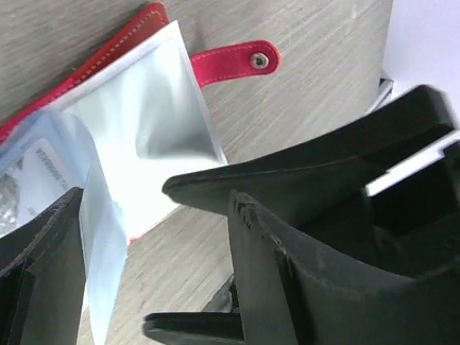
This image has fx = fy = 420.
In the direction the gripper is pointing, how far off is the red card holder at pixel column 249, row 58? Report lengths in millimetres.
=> 95 millimetres
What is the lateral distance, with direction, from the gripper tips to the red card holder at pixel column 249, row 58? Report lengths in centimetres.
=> right: 4.7 centimetres
